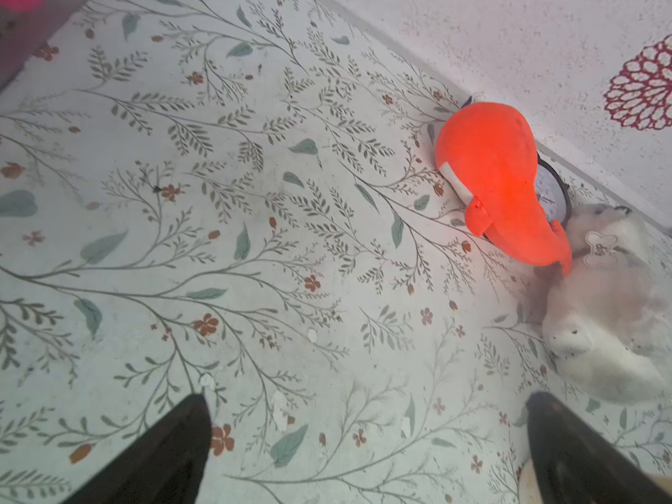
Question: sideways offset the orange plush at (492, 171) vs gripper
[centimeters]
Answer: right by 12.3

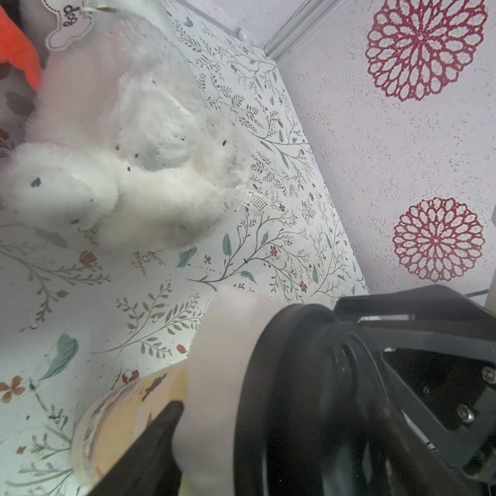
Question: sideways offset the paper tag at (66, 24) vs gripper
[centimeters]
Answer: left by 14.3

